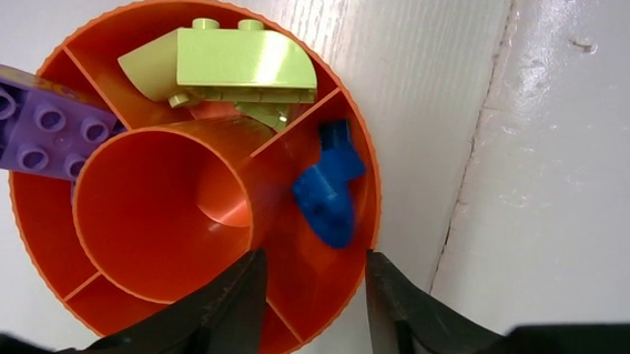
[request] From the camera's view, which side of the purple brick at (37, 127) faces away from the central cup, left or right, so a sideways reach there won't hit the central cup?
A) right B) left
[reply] B) left
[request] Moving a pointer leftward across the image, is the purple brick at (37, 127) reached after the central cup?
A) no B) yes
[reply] B) yes
